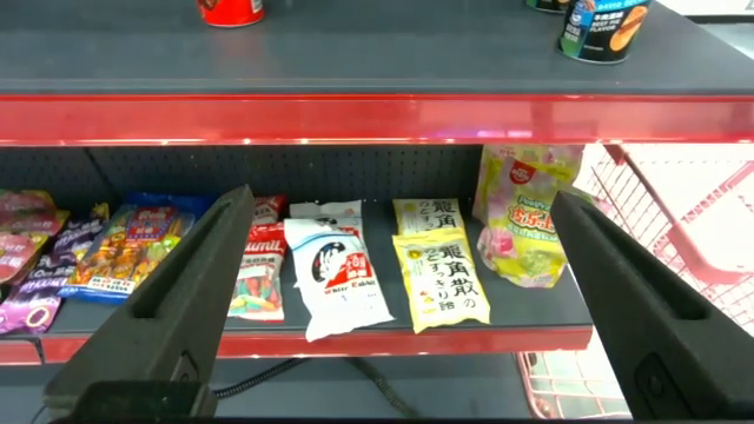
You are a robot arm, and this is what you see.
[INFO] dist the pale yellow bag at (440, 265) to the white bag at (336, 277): 168mm.
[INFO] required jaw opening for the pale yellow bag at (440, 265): 114mm.
